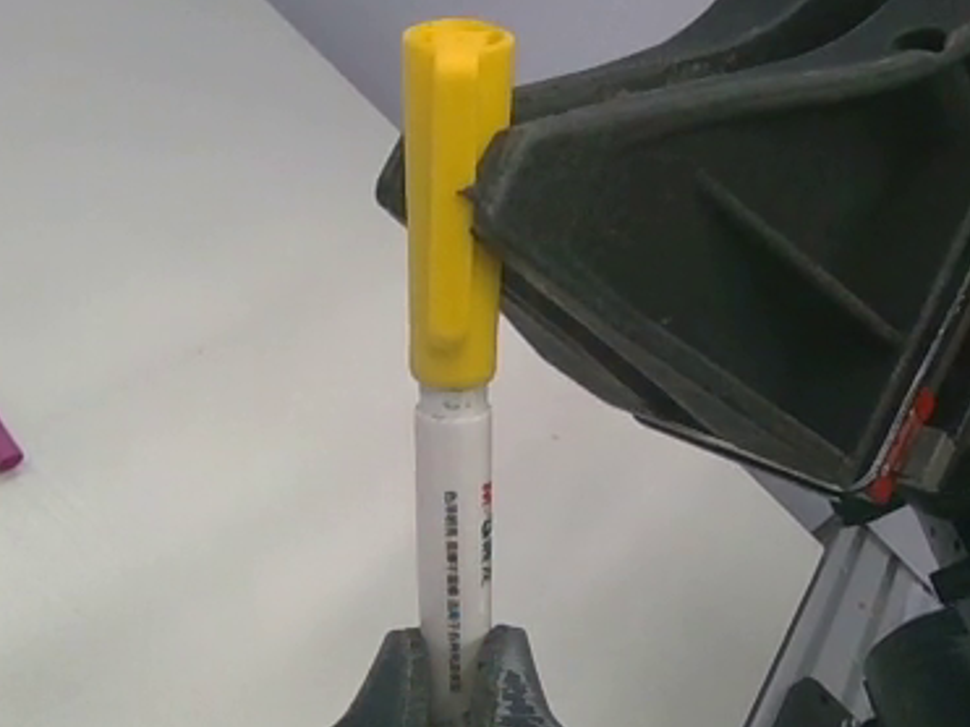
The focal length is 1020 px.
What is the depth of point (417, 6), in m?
0.707
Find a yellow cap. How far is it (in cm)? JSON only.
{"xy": [456, 58], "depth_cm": 11.1}
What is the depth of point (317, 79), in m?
0.667
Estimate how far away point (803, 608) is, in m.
0.604
